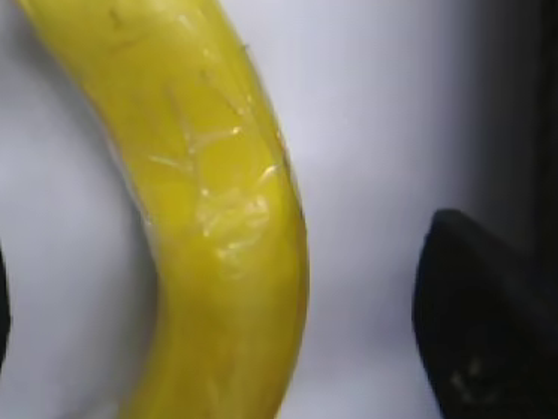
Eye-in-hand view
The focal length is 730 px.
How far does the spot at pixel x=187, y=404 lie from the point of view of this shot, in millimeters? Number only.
149
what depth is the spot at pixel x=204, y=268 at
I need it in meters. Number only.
0.135
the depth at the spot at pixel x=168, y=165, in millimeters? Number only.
127
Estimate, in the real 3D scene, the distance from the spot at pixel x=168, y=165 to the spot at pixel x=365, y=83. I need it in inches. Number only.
2.2
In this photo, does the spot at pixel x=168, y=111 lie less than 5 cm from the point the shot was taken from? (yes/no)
no
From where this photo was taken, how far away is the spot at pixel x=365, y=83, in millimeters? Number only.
164
